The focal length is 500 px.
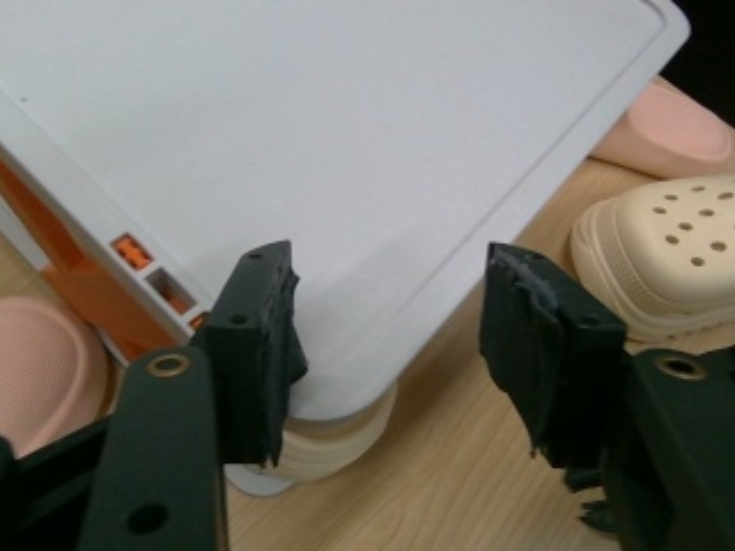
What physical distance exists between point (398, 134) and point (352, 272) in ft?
0.16

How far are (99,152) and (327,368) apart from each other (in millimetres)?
77

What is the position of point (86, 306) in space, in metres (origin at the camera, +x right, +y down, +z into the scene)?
(-0.119, 0.013, 0.202)

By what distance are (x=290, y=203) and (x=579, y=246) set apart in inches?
10.70

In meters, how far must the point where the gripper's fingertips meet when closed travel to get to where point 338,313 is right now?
0.01

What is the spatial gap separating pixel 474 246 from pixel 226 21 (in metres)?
0.10

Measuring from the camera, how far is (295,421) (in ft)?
0.32

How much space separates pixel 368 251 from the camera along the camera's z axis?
12.6cm

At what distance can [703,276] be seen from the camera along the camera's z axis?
0.30m

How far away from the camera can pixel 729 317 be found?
364 mm

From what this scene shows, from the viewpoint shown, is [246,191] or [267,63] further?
[267,63]

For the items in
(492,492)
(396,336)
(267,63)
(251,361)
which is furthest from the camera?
(492,492)

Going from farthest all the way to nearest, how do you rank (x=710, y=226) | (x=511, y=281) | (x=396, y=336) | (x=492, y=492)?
1. (x=710, y=226)
2. (x=492, y=492)
3. (x=396, y=336)
4. (x=511, y=281)

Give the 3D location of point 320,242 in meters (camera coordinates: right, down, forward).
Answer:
(-0.012, -0.008, 0.124)

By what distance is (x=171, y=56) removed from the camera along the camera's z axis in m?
0.14

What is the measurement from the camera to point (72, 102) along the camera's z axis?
0.12m

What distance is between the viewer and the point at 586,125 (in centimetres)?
16.8

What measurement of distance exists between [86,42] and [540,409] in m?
0.15

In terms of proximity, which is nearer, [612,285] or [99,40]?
[99,40]

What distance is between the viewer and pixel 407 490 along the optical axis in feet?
0.86

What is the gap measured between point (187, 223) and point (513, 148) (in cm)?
10.0

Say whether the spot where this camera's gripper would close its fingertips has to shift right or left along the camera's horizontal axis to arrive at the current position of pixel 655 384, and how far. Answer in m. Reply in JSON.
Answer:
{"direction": "right", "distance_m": 0.035}

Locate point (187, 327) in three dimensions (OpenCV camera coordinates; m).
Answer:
(-0.038, 0.011, 0.103)

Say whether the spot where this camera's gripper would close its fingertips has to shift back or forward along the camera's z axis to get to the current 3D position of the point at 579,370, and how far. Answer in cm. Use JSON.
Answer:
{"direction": "back", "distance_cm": 3.5}

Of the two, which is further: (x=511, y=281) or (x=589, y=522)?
(x=589, y=522)

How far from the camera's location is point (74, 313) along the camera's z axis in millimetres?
240

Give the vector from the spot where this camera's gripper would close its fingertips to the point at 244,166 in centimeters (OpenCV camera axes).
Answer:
(-3.6, -3.5, 1.5)
